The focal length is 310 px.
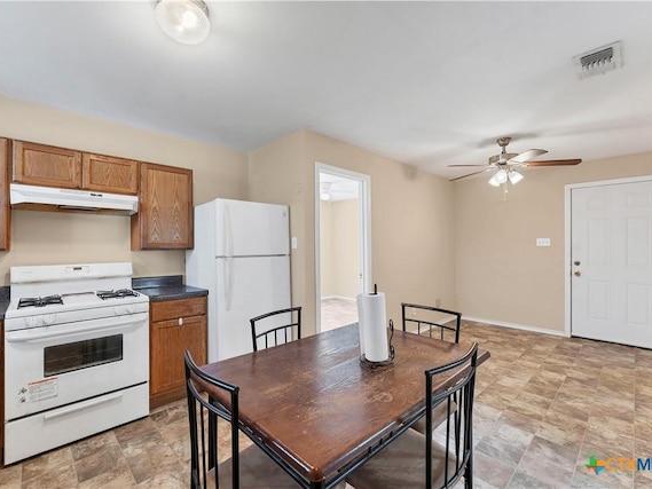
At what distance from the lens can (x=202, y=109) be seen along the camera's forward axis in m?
2.58

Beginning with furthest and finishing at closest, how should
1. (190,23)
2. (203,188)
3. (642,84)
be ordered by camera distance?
(203,188) → (642,84) → (190,23)

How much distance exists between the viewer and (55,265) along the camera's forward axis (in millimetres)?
2460

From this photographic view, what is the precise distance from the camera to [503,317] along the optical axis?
198 inches

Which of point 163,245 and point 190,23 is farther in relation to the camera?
point 163,245

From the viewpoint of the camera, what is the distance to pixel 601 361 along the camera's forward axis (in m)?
3.57

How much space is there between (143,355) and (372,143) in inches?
120

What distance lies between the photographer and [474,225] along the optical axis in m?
5.29

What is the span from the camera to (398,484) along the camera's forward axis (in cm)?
114

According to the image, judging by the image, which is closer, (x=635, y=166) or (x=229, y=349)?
(x=229, y=349)

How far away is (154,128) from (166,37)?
1469 mm

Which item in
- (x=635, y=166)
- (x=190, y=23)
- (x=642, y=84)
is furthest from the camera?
(x=635, y=166)

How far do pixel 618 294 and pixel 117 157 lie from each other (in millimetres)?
5961

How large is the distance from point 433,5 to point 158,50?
5.06 feet

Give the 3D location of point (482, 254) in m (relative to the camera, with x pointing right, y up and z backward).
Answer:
(2.58, -0.17, -5.22)

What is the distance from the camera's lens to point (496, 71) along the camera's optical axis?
214cm

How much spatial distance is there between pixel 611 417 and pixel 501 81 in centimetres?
265

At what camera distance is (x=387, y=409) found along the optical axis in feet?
3.56

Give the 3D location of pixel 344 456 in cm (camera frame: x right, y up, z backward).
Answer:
(5, -58, -86)

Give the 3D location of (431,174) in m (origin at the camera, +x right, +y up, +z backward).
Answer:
(1.64, 1.10, -4.94)

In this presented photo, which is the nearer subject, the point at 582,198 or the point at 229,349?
the point at 229,349

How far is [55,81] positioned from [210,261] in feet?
5.53

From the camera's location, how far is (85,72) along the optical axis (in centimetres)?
201
